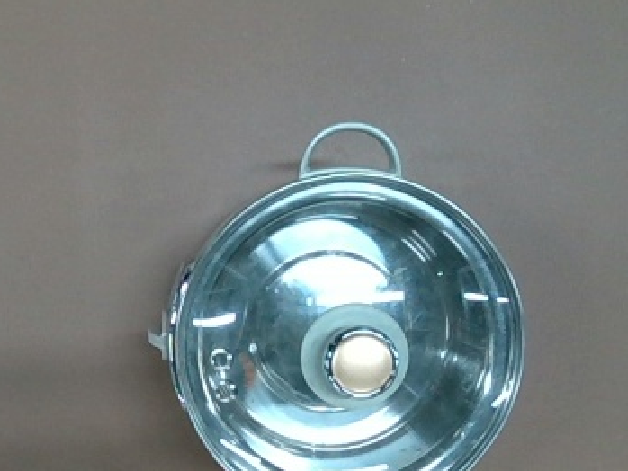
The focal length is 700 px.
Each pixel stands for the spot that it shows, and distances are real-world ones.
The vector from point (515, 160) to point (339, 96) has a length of sixteen centimetres.
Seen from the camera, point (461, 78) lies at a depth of sixty-two centimetres.
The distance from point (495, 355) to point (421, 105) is twenty-three centimetres.
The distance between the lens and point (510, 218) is sixty-three centimetres.
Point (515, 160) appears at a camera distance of sixty-three centimetres.
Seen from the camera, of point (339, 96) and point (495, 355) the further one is point (339, 96).
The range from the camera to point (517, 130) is sixty-three centimetres.
